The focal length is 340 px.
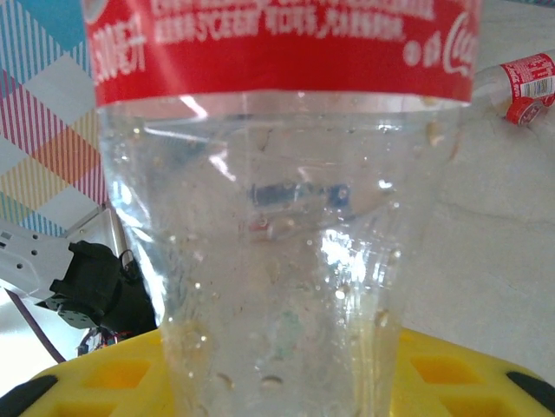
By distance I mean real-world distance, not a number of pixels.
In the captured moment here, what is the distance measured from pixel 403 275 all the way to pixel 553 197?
171mm

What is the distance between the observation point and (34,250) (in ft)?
1.158

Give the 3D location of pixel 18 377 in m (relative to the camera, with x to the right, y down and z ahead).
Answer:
(-0.381, 0.251, 0.506)

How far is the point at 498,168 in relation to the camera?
0.392 meters

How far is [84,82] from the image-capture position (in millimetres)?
568

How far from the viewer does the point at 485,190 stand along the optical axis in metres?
0.382

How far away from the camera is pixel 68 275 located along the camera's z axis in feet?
1.214

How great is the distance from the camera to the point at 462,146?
0.428 meters

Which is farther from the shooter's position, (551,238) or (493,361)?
(551,238)

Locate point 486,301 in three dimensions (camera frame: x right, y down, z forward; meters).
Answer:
(0.203, 0.087, 0.321)

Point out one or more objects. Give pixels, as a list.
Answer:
- bottle (277, 218)

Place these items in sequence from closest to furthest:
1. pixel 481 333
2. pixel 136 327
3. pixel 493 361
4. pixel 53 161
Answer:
pixel 493 361, pixel 481 333, pixel 136 327, pixel 53 161

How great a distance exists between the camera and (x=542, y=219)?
0.341m

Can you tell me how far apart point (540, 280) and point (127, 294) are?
460 millimetres

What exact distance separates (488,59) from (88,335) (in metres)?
0.712

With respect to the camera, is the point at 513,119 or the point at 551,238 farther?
the point at 513,119

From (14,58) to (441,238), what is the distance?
646mm

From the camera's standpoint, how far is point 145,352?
7.2 centimetres
